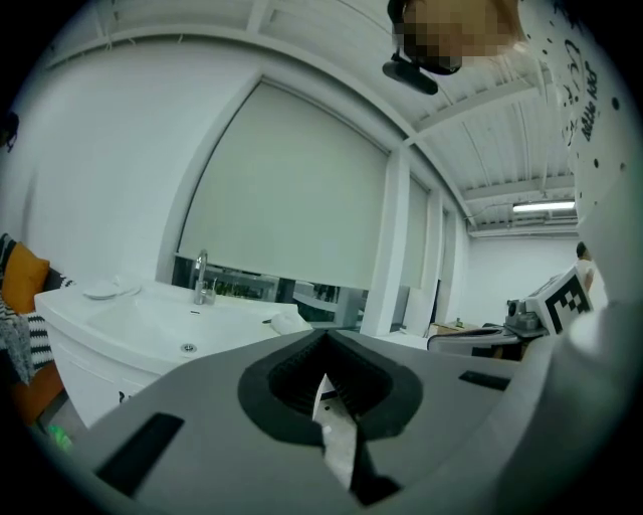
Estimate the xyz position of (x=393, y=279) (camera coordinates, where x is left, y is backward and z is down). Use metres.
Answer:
(-0.657, -1.323, 0.227)

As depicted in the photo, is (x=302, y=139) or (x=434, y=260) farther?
(x=434, y=260)

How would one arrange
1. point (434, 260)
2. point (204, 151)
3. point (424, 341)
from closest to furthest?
point (204, 151) → point (424, 341) → point (434, 260)

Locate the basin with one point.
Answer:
(151, 325)

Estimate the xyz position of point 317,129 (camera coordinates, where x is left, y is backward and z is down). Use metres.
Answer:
(0.039, -1.096, -1.089)

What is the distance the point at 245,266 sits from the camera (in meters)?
0.890

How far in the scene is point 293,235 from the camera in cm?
103.6

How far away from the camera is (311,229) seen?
1098 millimetres

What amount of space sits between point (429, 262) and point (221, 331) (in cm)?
235.4

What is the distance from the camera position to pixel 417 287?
6.139 feet

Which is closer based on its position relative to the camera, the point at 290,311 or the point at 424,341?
the point at 290,311

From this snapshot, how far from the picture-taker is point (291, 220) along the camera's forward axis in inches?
40.35

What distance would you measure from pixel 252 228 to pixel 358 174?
1.054 meters

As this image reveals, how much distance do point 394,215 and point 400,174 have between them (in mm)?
494

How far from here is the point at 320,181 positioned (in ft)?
3.687

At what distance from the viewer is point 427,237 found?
1.957 meters

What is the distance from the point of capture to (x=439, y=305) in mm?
2244

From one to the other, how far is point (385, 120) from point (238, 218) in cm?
179.3
